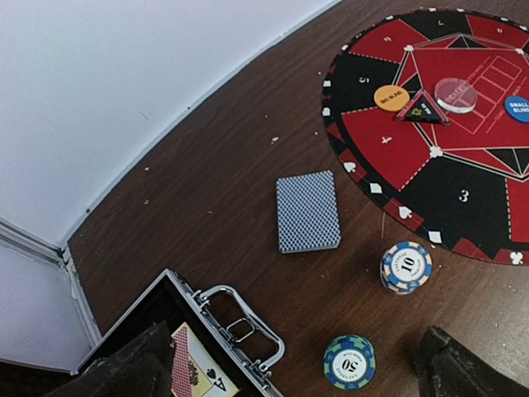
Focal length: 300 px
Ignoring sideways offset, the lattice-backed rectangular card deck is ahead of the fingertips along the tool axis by 21.1 centimeters.
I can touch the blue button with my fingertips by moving 30.7 centimeters right, 6.2 centimeters up and 27.2 centimeters forward.
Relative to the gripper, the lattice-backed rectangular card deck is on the right.
